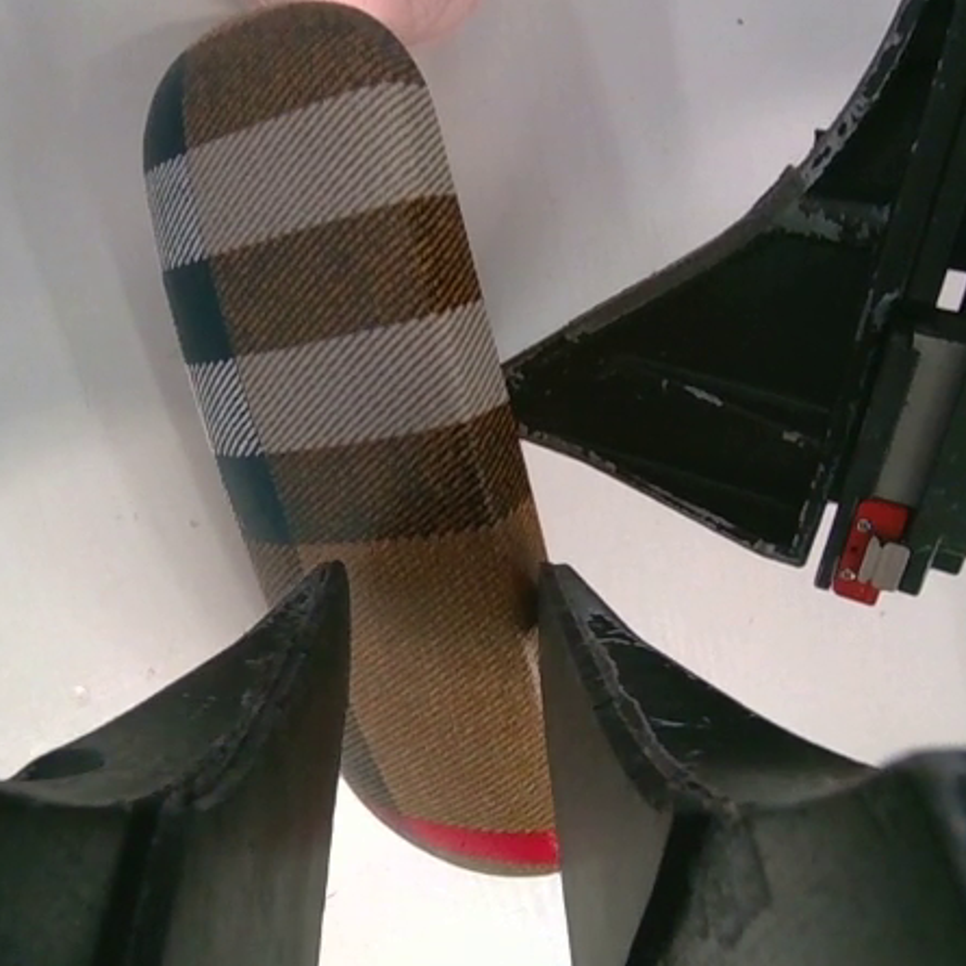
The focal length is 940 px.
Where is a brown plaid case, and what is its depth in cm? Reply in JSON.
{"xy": [315, 257], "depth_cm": 13.8}
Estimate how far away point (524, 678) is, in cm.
15.3
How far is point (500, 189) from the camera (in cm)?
23.1
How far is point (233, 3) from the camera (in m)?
0.19
